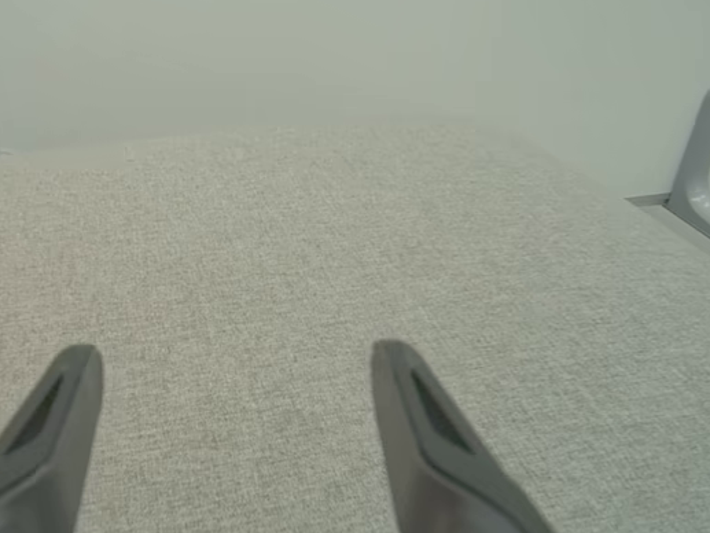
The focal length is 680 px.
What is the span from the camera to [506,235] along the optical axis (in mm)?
366

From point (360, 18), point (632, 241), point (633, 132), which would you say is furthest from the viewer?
point (633, 132)

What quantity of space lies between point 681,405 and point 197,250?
0.21 m

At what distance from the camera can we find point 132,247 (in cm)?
31.4

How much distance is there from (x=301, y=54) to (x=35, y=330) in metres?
0.60

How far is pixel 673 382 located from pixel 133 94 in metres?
0.62

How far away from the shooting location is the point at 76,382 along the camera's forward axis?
94 millimetres

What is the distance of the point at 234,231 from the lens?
33.8cm

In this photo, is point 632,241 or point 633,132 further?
point 633,132

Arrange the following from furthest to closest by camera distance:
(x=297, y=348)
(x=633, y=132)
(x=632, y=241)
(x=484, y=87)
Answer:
1. (x=633, y=132)
2. (x=484, y=87)
3. (x=632, y=241)
4. (x=297, y=348)

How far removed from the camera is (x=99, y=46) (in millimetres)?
690

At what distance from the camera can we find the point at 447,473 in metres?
0.08

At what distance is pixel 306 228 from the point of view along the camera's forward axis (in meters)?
0.35

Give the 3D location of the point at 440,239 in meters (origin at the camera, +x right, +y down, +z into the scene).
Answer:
(0.040, -0.013, 0.353)

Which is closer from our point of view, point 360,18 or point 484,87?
point 360,18

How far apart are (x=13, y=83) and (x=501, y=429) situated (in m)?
0.64

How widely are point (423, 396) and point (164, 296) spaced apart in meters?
0.21

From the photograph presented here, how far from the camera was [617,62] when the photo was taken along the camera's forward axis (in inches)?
37.97

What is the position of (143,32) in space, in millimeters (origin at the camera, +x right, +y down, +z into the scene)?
(-224, -251, 705)

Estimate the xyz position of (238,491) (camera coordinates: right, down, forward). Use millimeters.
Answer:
(-36, 71, 207)

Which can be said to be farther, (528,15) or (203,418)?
(528,15)

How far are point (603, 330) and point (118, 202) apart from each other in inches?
9.55

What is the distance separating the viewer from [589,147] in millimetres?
1015
